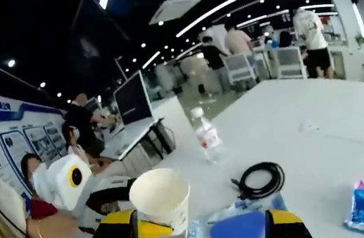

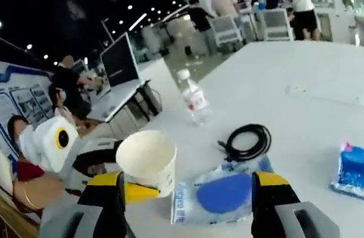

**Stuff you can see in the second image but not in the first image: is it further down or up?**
down

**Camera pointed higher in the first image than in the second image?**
yes

